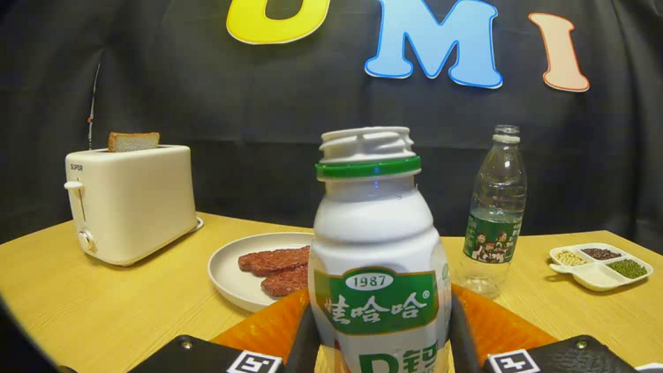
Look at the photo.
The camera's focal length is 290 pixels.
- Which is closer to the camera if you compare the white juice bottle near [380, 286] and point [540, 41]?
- The white juice bottle near [380, 286]
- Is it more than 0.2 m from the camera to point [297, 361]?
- No
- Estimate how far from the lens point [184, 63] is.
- 0.623 m
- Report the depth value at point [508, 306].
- 0.229 m
